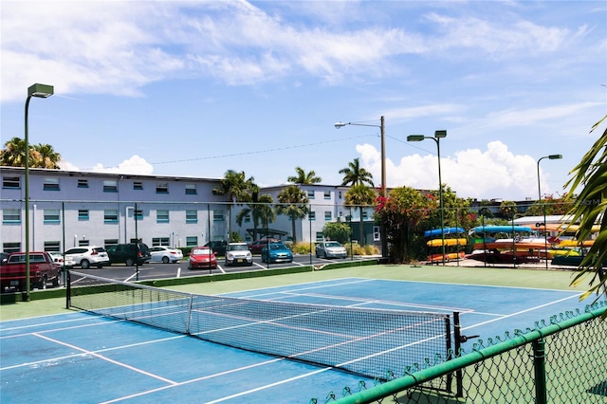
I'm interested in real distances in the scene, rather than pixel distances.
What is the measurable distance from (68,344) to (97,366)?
8.13ft

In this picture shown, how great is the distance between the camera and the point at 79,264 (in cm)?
2897

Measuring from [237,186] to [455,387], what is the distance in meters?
50.1

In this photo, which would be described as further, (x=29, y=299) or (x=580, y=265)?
(x=29, y=299)

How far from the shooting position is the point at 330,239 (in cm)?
4569

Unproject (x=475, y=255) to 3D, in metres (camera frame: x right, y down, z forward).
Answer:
(9.88, 3.07, 30.97)

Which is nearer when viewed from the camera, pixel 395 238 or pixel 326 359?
pixel 326 359

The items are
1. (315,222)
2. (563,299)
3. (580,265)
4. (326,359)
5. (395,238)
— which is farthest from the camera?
(315,222)

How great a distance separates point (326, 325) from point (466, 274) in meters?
15.0

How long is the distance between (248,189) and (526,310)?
1868 inches

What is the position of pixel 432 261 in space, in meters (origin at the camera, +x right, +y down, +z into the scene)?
(7.68, 3.52, 32.03)

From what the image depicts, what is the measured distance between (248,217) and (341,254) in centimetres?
874

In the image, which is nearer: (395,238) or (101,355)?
(101,355)

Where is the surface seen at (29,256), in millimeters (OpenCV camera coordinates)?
(-10487, 2090, 20688)

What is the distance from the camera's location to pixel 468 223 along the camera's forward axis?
39.0 m

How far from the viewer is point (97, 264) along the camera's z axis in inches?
1177

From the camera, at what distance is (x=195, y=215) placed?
4119 cm

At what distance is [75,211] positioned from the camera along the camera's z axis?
3822 centimetres

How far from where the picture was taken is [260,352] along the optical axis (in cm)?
1095

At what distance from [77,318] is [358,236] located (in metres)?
37.3

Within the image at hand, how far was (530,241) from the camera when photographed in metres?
30.5

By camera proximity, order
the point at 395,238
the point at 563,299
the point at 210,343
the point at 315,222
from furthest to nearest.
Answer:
the point at 315,222
the point at 395,238
the point at 563,299
the point at 210,343

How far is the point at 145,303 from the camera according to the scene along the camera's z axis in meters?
18.2
